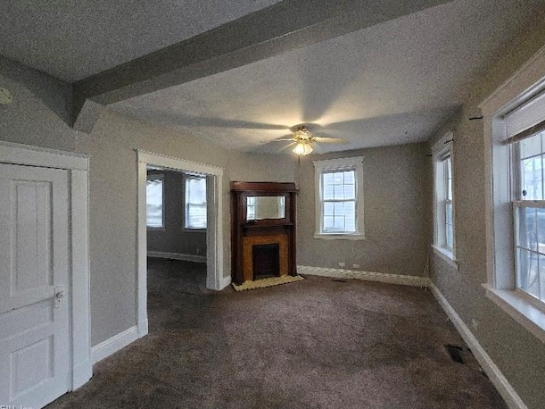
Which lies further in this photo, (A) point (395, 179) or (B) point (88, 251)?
(A) point (395, 179)

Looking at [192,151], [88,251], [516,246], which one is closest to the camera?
[516,246]

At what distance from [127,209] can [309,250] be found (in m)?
3.49

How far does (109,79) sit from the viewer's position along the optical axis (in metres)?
1.94

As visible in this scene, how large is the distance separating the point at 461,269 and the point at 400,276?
6.17 ft

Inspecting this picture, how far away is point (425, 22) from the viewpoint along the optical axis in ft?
4.66

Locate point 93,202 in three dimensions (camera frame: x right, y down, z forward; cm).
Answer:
(-164, -2, 242)

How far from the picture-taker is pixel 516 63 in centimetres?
164

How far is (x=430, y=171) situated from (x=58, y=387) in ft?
16.5

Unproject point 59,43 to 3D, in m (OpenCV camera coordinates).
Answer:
(-1.30, -0.98, 1.60)

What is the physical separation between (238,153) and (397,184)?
288 cm

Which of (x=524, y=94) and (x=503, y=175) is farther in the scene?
(x=503, y=175)

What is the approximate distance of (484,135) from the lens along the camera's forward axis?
6.90 ft

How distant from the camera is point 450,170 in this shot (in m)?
3.22

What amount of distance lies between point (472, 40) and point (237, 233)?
389 centimetres

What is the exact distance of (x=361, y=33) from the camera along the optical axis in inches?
59.6

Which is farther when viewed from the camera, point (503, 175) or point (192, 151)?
point (192, 151)

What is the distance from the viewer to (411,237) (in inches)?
176

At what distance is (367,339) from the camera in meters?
2.75

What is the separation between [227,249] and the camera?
4599mm

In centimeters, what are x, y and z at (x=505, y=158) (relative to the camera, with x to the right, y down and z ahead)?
(179, -35, 197)

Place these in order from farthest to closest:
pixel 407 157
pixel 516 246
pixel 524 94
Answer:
pixel 407 157 → pixel 516 246 → pixel 524 94

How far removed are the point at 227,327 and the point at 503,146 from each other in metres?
3.18
